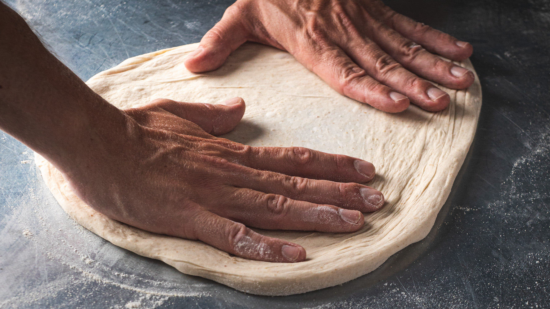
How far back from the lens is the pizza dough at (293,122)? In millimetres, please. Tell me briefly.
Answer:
Measured from the camera, the pizza dough at (293,122) is 347 millimetres away.
